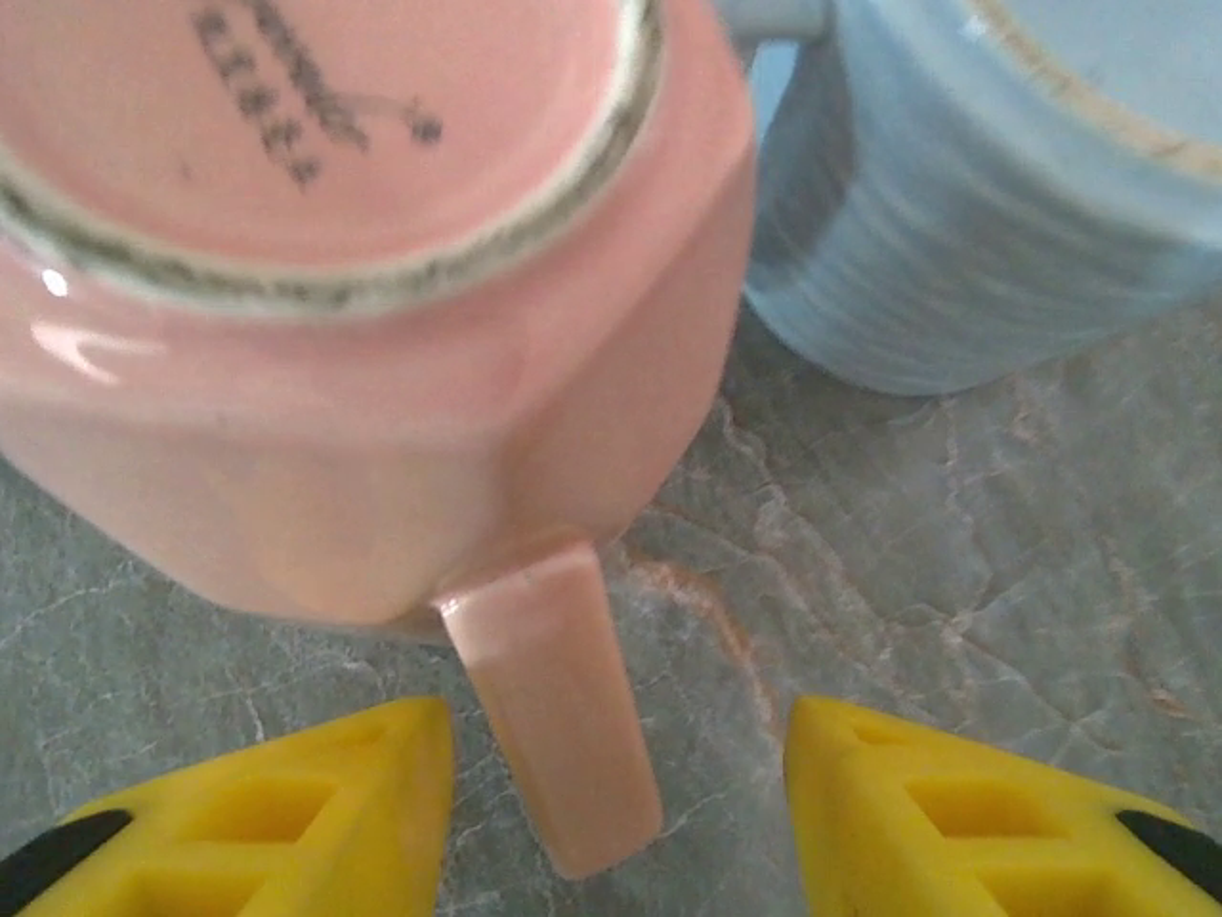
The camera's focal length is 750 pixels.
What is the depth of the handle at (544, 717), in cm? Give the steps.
True span: about 1.4 cm
Endpoints: (499, 738), (627, 681)
Span in the image = sqrt((627 - 499)^2 + (738 - 681)^2) = 140 px
Depth = focal length * true span / span in the image = 750 * 1.4 / 140 = 7.5 cm
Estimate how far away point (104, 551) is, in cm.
13.9
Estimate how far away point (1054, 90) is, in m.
0.094
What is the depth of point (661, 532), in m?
0.158
